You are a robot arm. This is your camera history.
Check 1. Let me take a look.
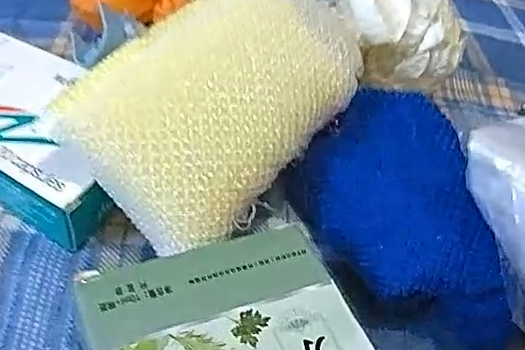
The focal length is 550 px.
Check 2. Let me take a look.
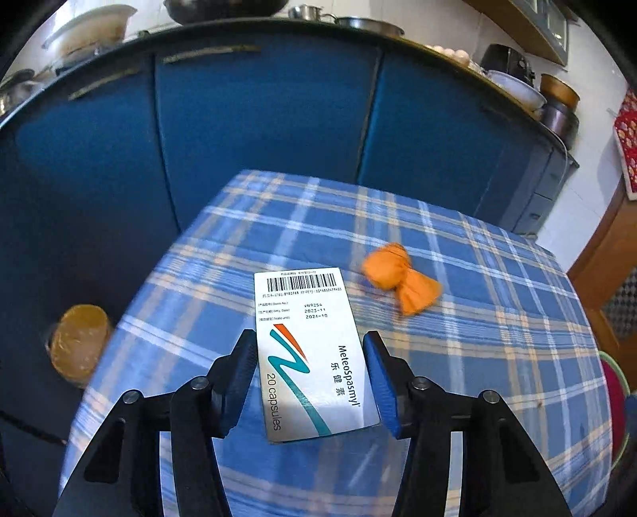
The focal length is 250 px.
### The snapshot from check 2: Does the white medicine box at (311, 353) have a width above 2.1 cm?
Yes.

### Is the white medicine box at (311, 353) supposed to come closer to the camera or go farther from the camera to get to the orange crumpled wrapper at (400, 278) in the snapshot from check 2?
farther

